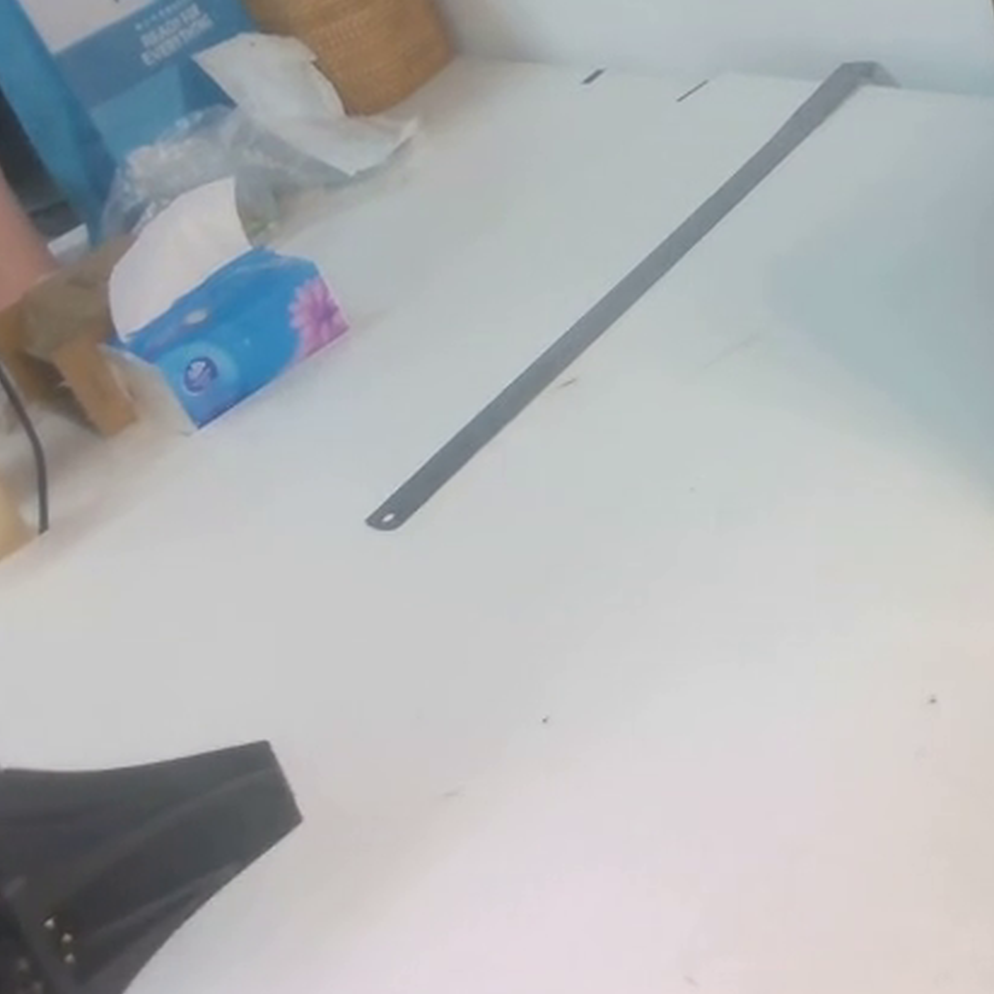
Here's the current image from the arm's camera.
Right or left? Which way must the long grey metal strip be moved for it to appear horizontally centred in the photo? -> left
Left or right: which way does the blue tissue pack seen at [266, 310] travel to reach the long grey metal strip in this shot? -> right
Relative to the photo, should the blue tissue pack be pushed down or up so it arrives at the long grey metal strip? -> up
